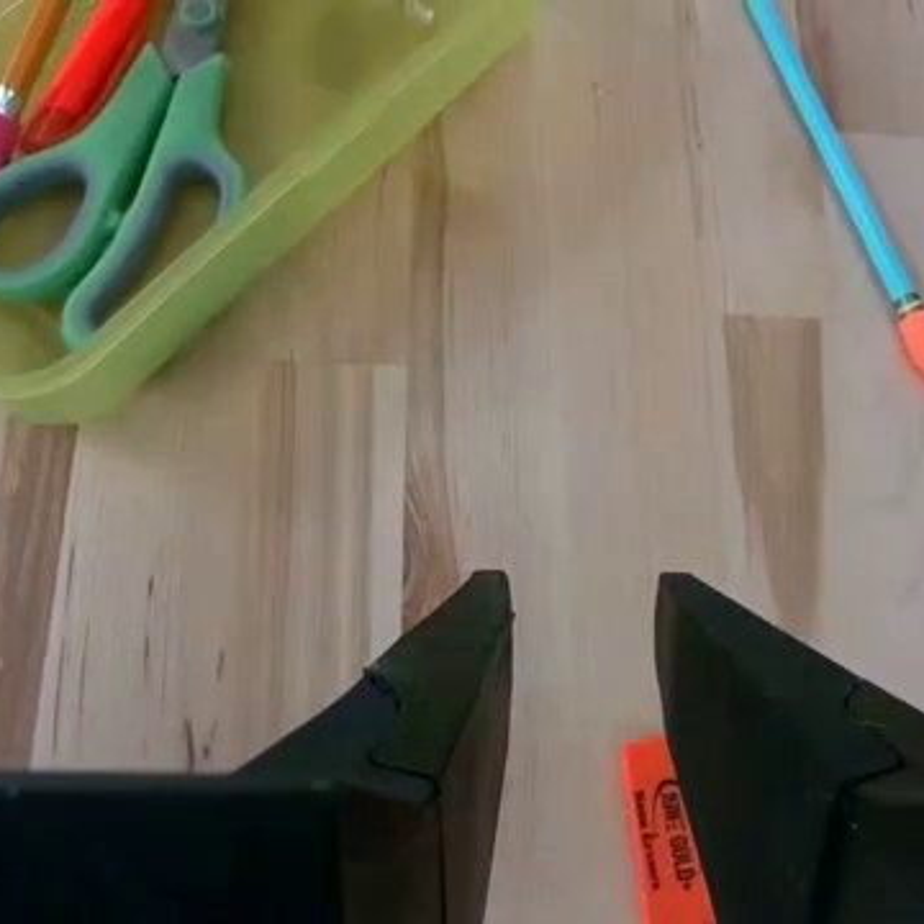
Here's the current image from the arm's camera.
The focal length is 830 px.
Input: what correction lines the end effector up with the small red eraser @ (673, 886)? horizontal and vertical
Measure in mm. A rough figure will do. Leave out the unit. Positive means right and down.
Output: [28, 114]
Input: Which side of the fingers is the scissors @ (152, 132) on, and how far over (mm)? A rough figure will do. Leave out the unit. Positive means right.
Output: -124
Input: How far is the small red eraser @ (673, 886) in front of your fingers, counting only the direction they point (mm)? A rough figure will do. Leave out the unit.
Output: 63
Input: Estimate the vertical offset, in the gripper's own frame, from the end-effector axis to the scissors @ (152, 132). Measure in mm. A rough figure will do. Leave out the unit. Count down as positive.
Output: -66
